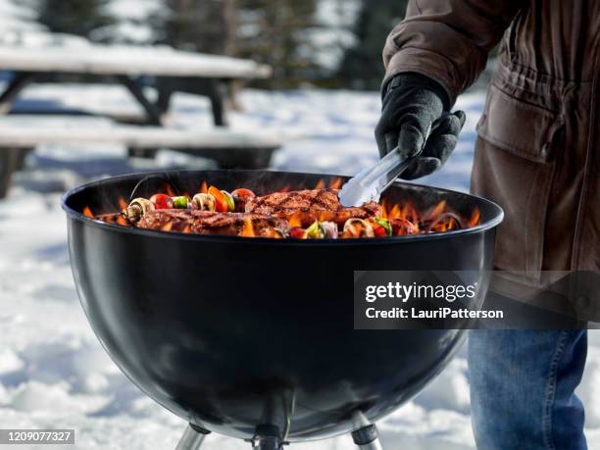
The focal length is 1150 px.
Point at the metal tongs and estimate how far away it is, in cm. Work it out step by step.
Position in the image: (374, 179)
Opposite edges: (341, 203), (418, 154)
Size in pixels = √((418 - 341)² + (203 - 154)²) = 91 px
Physical size ≈ 12.4 cm
Depth = focal length × physical size / size in pixels = 1150 × 12.4 / 91 = 156.7 cm
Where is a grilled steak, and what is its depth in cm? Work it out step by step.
Position in the image: (211, 222)
Opposite edges: (140, 220), (287, 225)
Size in pixels = √((287 - 140)² + (225 - 220)²) = 147 px
Physical size ≈ 19.0 cm
Depth = focal length × physical size / size in pixels = 1150 × 19.0 / 147 = 148.6 cm
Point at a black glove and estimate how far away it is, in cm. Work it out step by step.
Position in the image: (418, 123)
Opposite edges: (405, 74), (430, 173)
Size in pixels = √((430 - 405)² + (173 - 74)²) = 102 px
Physical size ≈ 14.4 cm
Depth = focal length × physical size / size in pixels = 1150 × 14.4 / 102 = 162.4 cm
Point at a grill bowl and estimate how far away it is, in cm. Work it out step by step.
Position in the image: (260, 309)
Opposite edges: (77, 291), (463, 332)
Size in pixels = √((463 - 77)² + (332 - 291)²) = 388 px
Physical size ≈ 47.0 cm
Depth = focal length × physical size / size in pixels = 1150 × 47.0 / 388 = 139.3 cm
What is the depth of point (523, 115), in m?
1.650
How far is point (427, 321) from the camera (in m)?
1.431
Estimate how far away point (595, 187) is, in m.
1.597
